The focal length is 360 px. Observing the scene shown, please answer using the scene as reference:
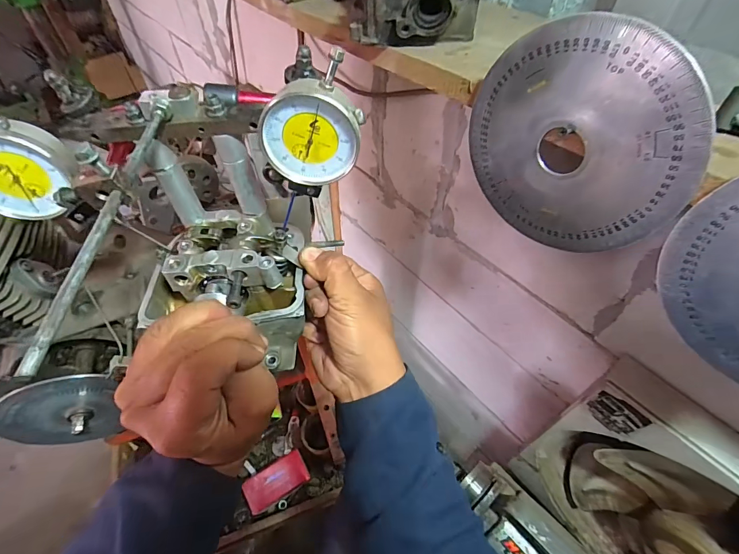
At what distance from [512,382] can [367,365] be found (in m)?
0.46

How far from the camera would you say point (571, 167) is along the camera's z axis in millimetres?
272

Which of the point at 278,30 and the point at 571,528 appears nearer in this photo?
the point at 571,528

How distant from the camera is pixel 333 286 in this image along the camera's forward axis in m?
0.27

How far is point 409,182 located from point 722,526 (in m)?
0.59

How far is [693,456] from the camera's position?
36.0 centimetres

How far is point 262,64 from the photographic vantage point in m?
0.86

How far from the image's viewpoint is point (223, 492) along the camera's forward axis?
28.0 cm

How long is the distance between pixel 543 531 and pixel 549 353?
0.22 m

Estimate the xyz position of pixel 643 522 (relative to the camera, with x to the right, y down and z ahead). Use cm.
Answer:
(36.9, 33.0, 49.5)

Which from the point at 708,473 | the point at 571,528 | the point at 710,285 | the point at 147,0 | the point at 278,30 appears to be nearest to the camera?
the point at 710,285

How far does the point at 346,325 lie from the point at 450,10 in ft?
0.95

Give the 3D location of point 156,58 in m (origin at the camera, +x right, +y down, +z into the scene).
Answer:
(-0.967, -0.988, 1.623)

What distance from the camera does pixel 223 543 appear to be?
680 mm

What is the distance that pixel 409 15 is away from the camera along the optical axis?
1.064 ft

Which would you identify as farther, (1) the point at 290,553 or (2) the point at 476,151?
(1) the point at 290,553

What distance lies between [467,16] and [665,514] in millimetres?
631

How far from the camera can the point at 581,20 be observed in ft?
0.74

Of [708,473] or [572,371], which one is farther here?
[572,371]

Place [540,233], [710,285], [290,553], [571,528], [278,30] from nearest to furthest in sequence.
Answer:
[710,285], [540,233], [571,528], [278,30], [290,553]

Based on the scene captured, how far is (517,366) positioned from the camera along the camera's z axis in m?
0.60

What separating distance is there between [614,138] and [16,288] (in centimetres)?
54.2

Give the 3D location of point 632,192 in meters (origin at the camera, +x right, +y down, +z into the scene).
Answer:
(0.176, -0.057, 0.249)
